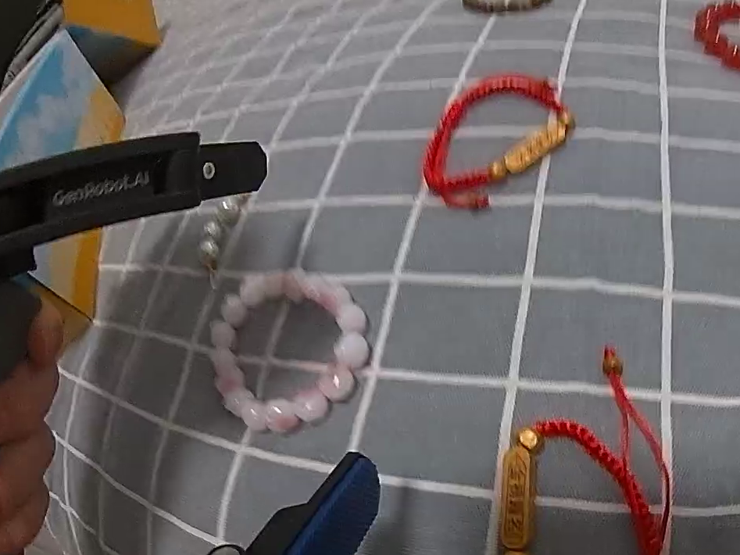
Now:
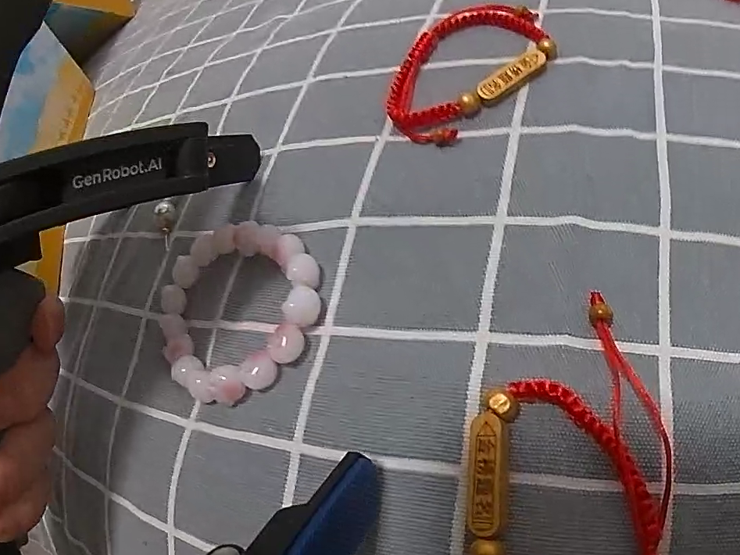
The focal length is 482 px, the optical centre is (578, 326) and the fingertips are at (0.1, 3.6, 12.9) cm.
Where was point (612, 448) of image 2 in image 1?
[621, 477]
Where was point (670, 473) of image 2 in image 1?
[669, 498]
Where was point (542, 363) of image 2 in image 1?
[564, 407]
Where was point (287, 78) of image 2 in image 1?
[325, 132]
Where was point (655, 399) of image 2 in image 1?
[657, 437]
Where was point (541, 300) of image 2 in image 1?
[562, 352]
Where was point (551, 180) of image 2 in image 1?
[571, 246]
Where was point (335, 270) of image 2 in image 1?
[380, 319]
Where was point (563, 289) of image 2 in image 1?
[581, 343]
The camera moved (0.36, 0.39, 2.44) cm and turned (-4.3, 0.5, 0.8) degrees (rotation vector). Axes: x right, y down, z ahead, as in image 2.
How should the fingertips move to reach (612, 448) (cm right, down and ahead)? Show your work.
Match in image 1: (621, 477)
Lens distortion: too large to triangulate
Estimated depth ~ 11.2 cm
Right of the camera = (x - centre x) * depth / focal length = (612 - 578) * 11.2 / 482 = 0.8 cm
Down from the camera = (y - centre y) * depth / focal length = (448 - 326) * 11.2 / 482 = 2.8 cm
From the fingertips = (right, down, depth) - fingertips = (0.8, 2.8, 11.2) - (0.1, 3.6, 12.9) = (0.7, -0.8, -1.7) cm
Is that point where the fingertips would close? maybe
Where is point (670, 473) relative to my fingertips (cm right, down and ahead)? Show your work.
Match in image 1: (669, 498)
Lens distortion: too large to triangulate
Estimated depth ~ 11.3 cm
Right of the camera ~ 2.3 cm
Down from the camera ~ 3.6 cm
From the fingertips = (right, down, depth) - fingertips = (2.3, 3.6, 11.3) - (0.1, 3.6, 12.9) = (2.2, 0.0, -1.6) cm
Is that point where the fingertips would close? maybe
